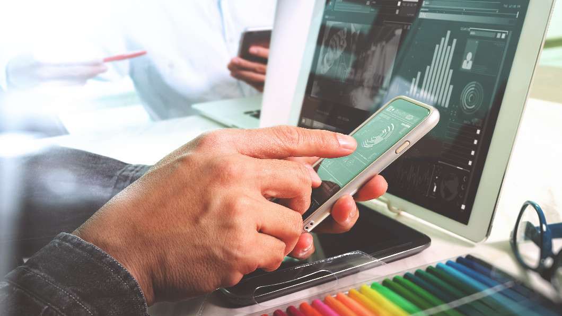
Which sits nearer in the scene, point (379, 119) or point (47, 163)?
point (379, 119)

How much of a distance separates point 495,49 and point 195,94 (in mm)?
946

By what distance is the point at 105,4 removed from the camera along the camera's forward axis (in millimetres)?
1075

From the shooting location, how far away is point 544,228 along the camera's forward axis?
1.36 feet

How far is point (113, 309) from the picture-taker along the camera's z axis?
0.29 meters

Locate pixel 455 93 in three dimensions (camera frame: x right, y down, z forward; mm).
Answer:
(189, -70, 449)

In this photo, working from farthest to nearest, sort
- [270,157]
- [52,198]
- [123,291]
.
[52,198] > [270,157] > [123,291]

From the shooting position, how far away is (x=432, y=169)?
461 mm

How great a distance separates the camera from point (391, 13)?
516 mm

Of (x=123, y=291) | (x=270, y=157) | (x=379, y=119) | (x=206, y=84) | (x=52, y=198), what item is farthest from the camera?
(x=206, y=84)

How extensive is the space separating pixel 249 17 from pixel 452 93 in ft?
3.41

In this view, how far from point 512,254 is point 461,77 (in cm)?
19

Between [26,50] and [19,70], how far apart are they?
5 cm

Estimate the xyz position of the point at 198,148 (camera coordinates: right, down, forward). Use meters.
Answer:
(-0.07, -0.01, 0.33)

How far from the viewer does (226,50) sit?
4.51 feet

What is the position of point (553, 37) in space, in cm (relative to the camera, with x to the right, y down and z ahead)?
(27, -12, 41)

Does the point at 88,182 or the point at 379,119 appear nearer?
the point at 379,119

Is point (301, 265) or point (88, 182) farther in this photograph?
point (88, 182)

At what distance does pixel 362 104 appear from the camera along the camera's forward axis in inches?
21.5

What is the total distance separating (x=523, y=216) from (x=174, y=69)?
3.44ft

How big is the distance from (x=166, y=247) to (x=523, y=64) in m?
0.37

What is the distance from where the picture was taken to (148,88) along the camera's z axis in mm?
1112

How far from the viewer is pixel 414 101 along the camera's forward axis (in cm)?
40
